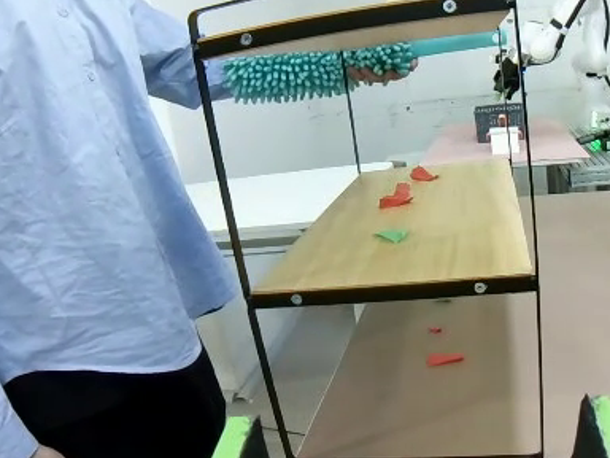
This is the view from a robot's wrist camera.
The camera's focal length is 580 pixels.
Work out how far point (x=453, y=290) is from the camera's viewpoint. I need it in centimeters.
The camera is 36.6 cm from point (x=453, y=290).
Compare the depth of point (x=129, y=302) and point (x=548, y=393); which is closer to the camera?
Looks like point (x=548, y=393).
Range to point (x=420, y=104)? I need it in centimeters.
The camera is 354.5 cm from point (x=420, y=104).
